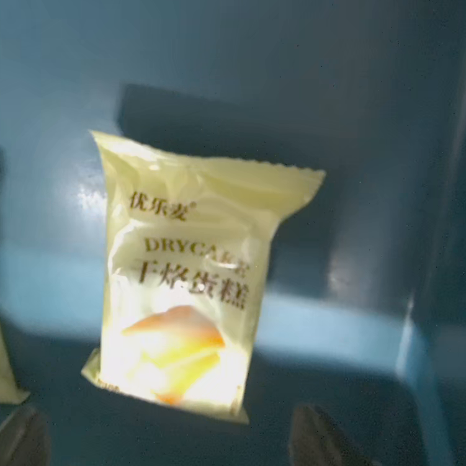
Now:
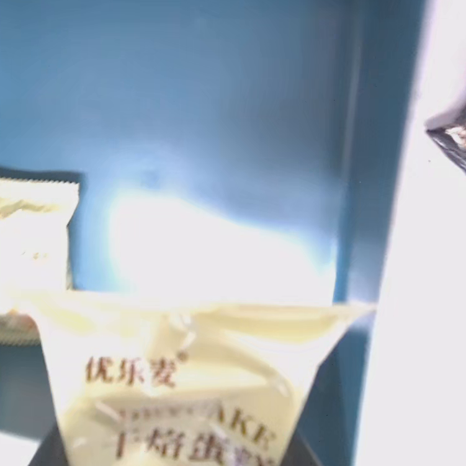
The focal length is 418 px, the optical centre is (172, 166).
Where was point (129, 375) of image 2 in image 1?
moved
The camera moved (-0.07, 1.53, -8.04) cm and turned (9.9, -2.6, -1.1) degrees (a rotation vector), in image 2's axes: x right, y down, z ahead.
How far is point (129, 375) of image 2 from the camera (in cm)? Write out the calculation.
Match in image 1: it moved, so can't triangulate
Estimated depth ≈ 6.6 cm
